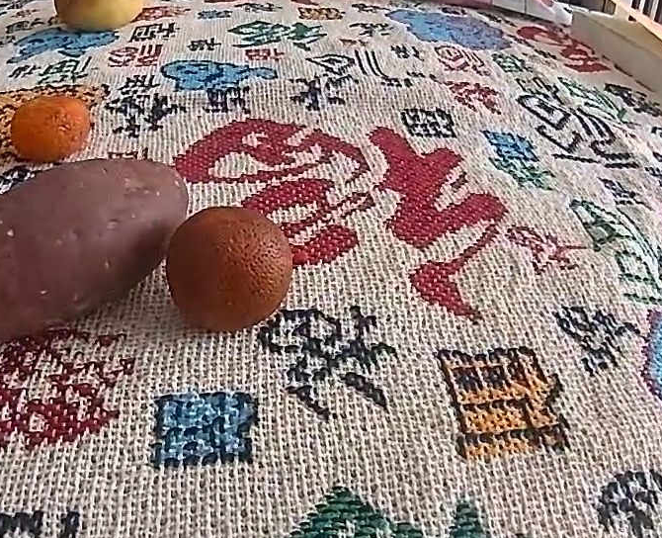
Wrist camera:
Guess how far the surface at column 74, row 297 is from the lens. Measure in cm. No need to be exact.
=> 14 centimeters.
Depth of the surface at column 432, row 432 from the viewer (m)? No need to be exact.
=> 0.14 meters.
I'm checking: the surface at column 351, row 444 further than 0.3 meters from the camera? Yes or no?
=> No.
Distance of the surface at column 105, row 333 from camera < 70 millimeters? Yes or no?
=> No.
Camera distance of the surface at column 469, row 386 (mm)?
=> 149 millimeters.
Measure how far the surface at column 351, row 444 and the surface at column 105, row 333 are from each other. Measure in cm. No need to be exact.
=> 7 centimeters.
